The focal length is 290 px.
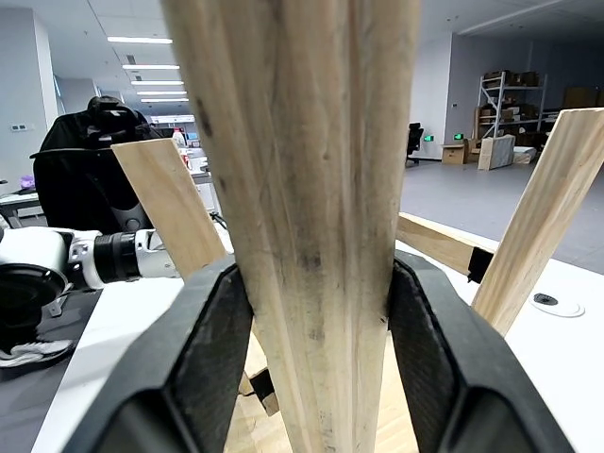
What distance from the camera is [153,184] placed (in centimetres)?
19.4

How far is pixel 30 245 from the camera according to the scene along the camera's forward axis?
0.999ft

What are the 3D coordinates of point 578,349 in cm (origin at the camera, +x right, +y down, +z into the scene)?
(27.8, 11.3, 29.4)

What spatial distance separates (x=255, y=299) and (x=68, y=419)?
1.045ft

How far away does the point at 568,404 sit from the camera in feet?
0.785

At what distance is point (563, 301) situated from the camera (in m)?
0.367

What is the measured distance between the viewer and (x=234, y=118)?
6.0cm

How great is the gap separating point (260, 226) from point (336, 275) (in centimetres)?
2.4

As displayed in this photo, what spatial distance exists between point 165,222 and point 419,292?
189mm

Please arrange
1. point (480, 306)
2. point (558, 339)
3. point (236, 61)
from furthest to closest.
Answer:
point (558, 339), point (480, 306), point (236, 61)

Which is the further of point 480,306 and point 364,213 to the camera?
point 480,306

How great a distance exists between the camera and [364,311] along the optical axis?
3.35 inches

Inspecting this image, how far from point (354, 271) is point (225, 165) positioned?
0.041 meters

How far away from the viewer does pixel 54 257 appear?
313 mm

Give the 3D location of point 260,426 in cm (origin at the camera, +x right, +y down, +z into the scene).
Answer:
(-4.2, 15.7, 24.4)

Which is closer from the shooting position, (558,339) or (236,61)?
(236,61)

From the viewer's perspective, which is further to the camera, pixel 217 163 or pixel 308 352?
pixel 308 352

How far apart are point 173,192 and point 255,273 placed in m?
0.152

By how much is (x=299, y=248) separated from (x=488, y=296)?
0.645 feet

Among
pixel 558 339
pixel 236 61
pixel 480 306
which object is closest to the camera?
pixel 236 61

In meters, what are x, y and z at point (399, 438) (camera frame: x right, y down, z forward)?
(0.065, 0.144, 0.210)

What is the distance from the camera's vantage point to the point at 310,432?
0.382 feet

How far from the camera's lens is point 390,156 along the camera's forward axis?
64mm
